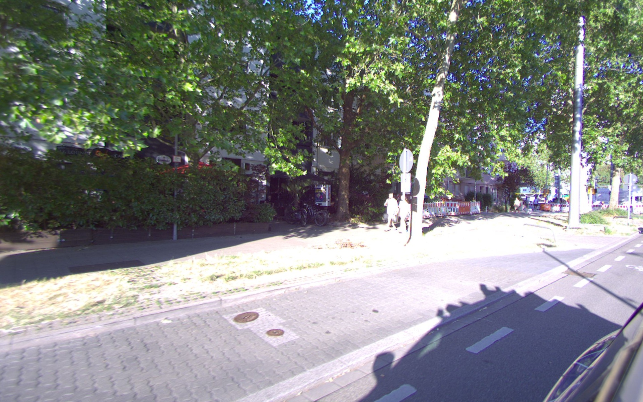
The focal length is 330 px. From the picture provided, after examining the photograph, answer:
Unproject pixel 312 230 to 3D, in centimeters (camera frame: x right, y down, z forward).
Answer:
(-19, 133, 1366)

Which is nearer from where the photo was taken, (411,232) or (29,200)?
(29,200)

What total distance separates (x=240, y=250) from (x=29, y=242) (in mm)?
5069

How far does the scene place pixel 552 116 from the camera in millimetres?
25685

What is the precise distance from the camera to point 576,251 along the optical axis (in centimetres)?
929

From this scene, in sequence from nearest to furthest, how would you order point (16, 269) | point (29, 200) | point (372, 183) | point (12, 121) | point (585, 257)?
point (12, 121), point (16, 269), point (29, 200), point (585, 257), point (372, 183)

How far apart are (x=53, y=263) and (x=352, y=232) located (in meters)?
9.45

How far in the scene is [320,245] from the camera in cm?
921

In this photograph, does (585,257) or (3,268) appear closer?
(3,268)

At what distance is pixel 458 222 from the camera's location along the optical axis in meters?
18.9

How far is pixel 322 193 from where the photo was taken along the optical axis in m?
16.6

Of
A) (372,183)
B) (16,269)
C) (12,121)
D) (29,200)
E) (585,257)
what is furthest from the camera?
(372,183)

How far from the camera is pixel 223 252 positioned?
830cm

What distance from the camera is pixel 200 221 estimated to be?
10716 mm

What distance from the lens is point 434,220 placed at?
19657 millimetres

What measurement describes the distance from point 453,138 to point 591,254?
300 inches

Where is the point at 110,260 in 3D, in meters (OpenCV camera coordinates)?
(-4.51, 1.31, 7.23)

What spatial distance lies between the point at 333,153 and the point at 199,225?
14.7 metres

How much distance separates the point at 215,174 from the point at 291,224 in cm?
549

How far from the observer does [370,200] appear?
54.8 ft

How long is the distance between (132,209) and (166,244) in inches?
52.4

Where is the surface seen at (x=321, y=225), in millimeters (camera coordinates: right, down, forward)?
(207, 1292, 15580)
